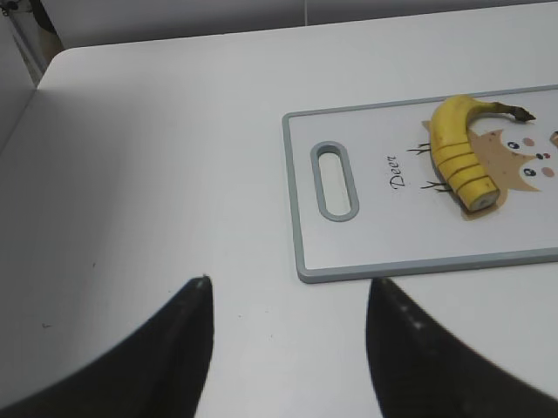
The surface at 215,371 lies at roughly 33 centimetres from the camera.
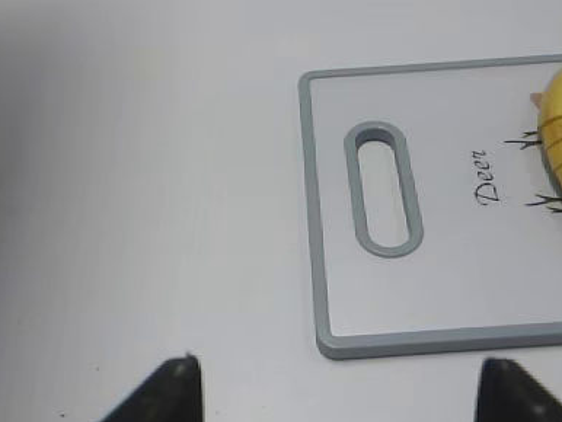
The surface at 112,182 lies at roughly 46 centimetres from the camera.
